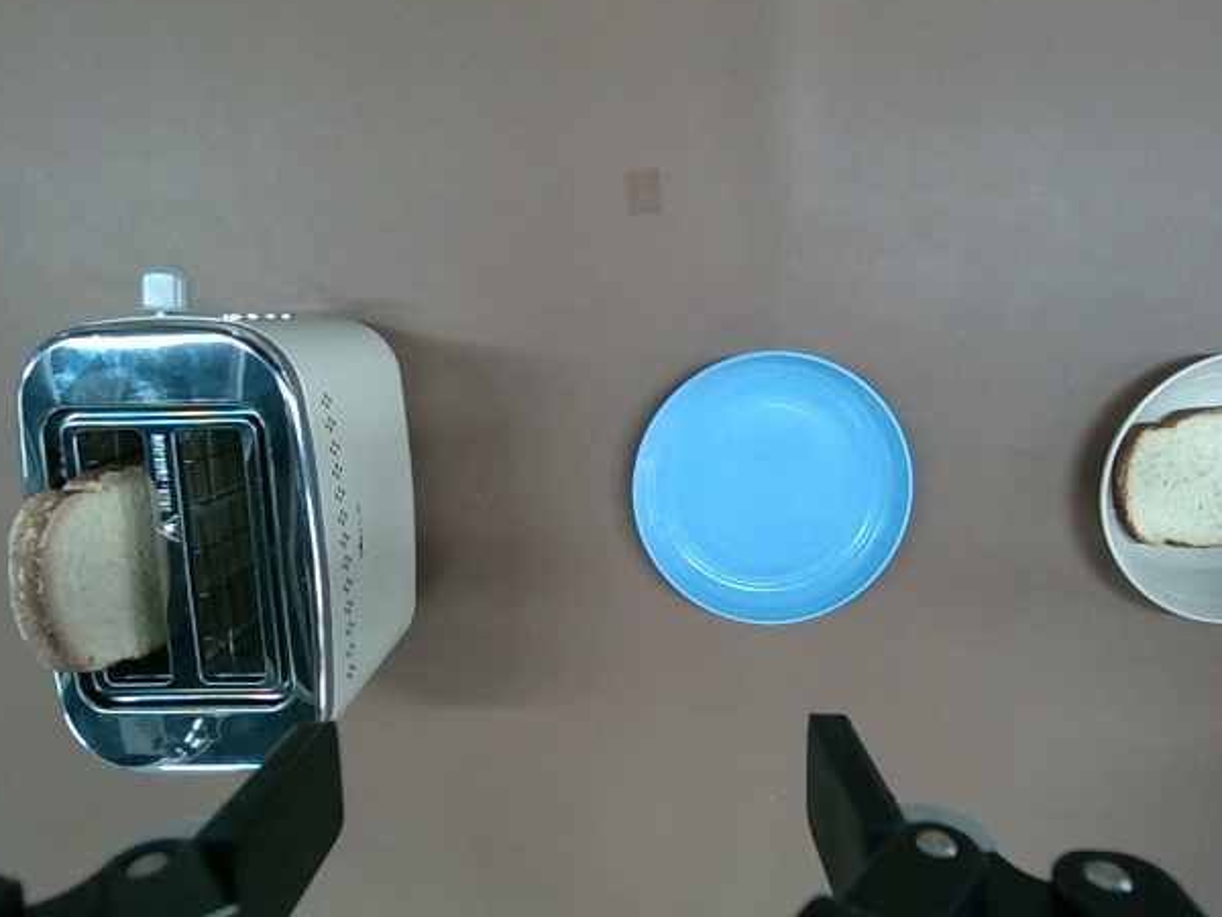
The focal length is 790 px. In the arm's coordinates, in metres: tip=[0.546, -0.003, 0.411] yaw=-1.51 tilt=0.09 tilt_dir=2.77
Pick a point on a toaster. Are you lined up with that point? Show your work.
Toaster: at (218, 530)
Where the gripper would land: (636, 426)
Offset right in the image ≈ -0.233 m
Offset up in the image ≈ -0.032 m
Image right, in the arm's axes = (cos(yaw), sin(yaw)) = (cos(-1.51), sin(-1.51)) = (0.061, -0.998)
Image up, in the arm's axes = (-sin(yaw), cos(yaw)) = (0.998, 0.061)
Move = offset right * image right + offset up * image up = -0.233 * (0.061, -0.998) + (-0.032) * (0.998, 0.061) = (-0.046, 0.231) m
Target = tip + move = (0.546, -0.003) + (-0.046, 0.231) = (0.500, 0.228) m
Distance to move = sqrt((-0.046)^2 + 0.231^2) = 0.236 m
Lined up (within 0.02 m)? 0.236 >= 0.02, so no
